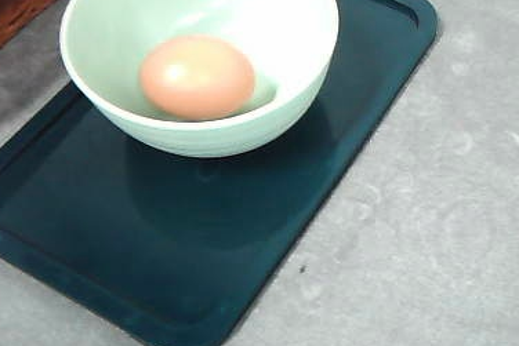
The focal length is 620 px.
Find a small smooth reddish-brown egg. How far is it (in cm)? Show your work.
Position in the image: (195, 76)
Opposite edges: (140, 77), (254, 77)
Size in pixels = 254 − 140 = 114 px
True size ≈ 5.8 cm
Distance = focal length × true size ÷ size in pixels = 620 × 5.8 ÷ 114 = 31.5 cm
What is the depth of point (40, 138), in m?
0.343
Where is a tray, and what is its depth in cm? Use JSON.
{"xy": [163, 241], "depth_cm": 31.5}
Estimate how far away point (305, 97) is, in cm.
29.9
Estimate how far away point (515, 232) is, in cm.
32.6
